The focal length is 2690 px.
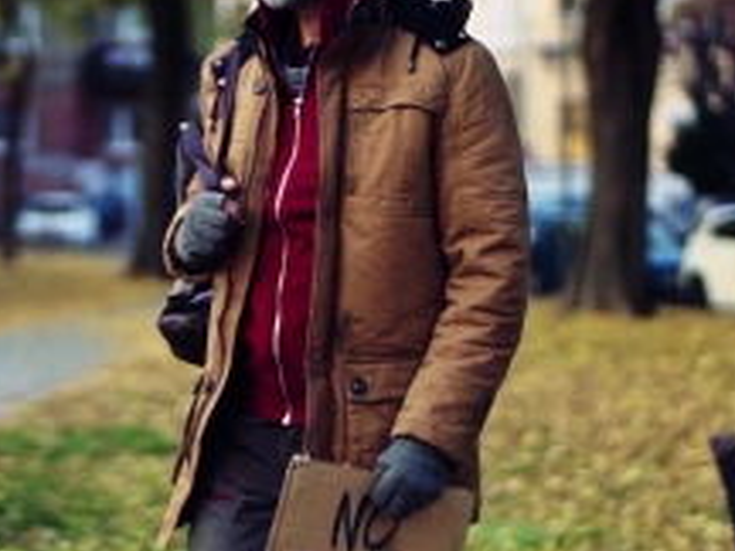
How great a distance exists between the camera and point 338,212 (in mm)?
4944

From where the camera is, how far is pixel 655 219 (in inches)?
1750

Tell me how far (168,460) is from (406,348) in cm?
996

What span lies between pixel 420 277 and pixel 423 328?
0.31 feet

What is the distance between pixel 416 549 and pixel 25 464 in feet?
32.4

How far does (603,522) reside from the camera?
12.1m

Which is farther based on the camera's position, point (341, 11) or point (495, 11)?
point (495, 11)

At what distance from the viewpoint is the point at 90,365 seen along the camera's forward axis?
2220cm

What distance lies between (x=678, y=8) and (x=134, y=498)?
3495 cm

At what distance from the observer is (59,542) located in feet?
37.6

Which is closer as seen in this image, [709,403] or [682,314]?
[709,403]

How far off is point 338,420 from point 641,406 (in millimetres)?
12619

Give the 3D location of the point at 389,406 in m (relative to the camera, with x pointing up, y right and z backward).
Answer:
(-0.24, 0.04, -4.93)

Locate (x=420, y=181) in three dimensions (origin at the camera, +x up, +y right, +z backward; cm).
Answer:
(17, 10, -494)

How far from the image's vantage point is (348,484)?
4853mm

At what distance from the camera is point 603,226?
1046 inches

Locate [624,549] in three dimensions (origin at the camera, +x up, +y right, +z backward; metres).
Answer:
(-1.13, 1.06, -11.21)

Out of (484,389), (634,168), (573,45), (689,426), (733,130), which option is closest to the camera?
(484,389)

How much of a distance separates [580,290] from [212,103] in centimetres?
2171

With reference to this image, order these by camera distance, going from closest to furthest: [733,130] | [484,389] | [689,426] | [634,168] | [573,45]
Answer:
[484,389] < [689,426] < [634,168] < [733,130] < [573,45]

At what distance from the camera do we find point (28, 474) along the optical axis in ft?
46.3

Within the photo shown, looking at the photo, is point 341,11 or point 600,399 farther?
point 600,399

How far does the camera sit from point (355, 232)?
493 cm
